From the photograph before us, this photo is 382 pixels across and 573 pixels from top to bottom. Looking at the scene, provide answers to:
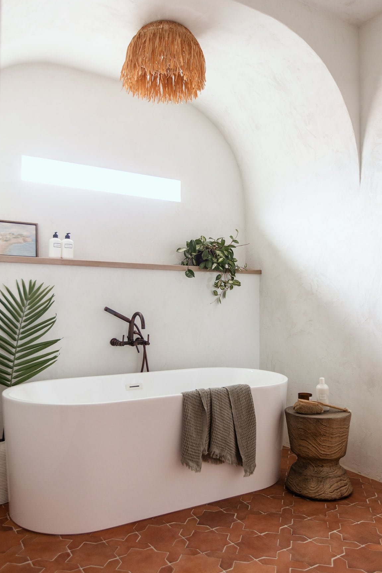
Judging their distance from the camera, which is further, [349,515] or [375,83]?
[375,83]

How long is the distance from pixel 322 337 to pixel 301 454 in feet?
2.94

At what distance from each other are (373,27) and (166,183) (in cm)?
176

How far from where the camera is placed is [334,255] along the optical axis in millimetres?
2944

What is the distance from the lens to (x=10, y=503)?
7.07 ft

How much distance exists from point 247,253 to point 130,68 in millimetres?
1881

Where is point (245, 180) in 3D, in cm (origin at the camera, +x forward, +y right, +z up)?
(382, 49, 94)

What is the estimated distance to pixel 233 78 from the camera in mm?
3055

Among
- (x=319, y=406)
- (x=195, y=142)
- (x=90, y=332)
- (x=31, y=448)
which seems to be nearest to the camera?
(x=31, y=448)

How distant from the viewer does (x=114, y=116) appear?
331 cm

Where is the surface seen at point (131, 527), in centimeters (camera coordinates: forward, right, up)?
(206, -28, -114)

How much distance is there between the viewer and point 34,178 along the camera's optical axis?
3010 millimetres

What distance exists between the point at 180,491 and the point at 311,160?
231cm

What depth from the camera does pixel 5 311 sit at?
8.65ft

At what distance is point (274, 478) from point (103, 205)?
7.20 feet

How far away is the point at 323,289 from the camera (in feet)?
9.90

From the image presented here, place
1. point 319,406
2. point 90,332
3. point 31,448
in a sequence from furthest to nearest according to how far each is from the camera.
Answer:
point 90,332, point 319,406, point 31,448

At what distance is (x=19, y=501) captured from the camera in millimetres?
2065

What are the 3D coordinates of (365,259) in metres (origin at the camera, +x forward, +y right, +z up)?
(2.72, 1.10, 0.17)

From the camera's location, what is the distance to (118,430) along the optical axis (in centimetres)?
207

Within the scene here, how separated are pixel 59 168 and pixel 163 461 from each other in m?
2.12

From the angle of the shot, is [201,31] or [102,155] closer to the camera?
[201,31]

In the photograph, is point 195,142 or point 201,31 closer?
point 201,31
